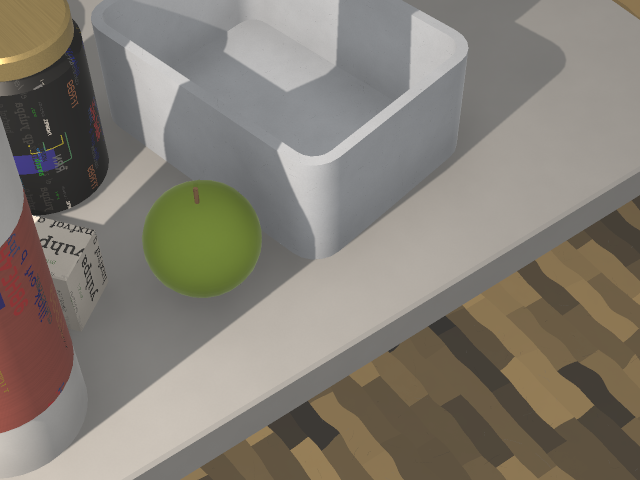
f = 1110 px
depth from camera for the bin at 293,96
No need to be exact. Answer in a sentence. Measured from the camera, the bin at 293,96 is 0.69 m away.
If I'm looking through this camera, how far away is the spot at 419,259? No need to be exact. Answer in a sentence. The z-distance from the camera to the spot at 419,259 is 0.61 m.
Range to the spot at 457,322? No need to be exact. Answer in a sentence. The distance from the camera to the spot at 457,322 is 1.45 m.
